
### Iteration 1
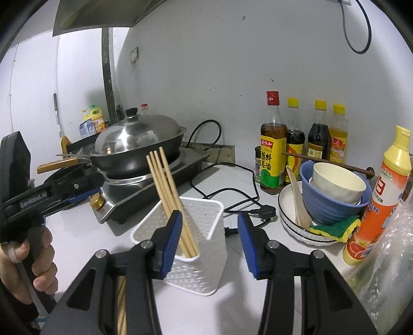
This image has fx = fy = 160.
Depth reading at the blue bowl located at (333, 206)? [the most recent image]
18.3 cm
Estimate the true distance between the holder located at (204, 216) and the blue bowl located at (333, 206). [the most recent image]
20.5 cm

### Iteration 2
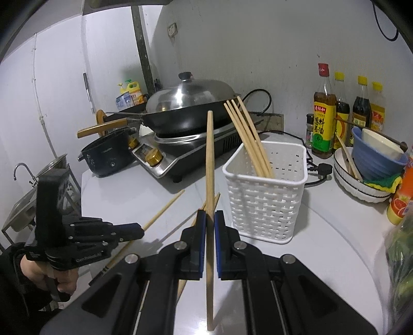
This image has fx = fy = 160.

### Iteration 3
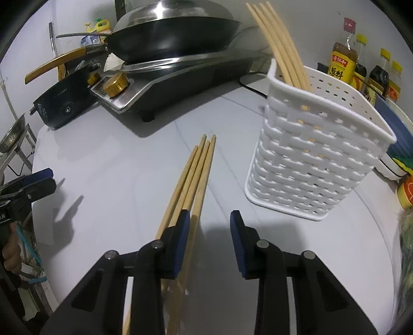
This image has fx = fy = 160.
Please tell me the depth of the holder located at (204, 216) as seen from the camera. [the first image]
23.7 cm

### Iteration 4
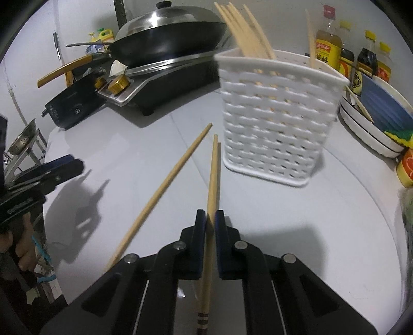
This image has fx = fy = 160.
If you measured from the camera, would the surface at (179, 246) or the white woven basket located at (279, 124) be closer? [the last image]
the surface at (179, 246)
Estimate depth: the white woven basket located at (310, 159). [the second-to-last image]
8.7 cm

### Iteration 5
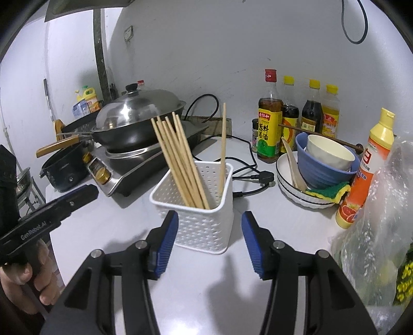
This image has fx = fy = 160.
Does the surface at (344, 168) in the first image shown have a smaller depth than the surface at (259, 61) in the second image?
yes
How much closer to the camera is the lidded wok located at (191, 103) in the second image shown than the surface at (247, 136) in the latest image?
20.9 cm
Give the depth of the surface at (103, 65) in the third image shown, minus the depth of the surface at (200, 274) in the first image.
22.4 cm
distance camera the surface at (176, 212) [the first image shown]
11.8 cm
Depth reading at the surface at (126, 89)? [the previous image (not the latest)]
21.7 cm
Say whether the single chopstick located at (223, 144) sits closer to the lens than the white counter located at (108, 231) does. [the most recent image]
yes
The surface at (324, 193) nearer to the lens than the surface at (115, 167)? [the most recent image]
yes
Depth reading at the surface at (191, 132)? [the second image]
40.6 cm
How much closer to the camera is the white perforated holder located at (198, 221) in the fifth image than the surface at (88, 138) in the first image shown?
60.5 cm
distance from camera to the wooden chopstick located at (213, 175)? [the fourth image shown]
16.1 cm
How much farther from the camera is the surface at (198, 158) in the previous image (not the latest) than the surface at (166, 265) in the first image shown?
11.7 cm
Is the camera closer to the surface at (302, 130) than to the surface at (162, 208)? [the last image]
no
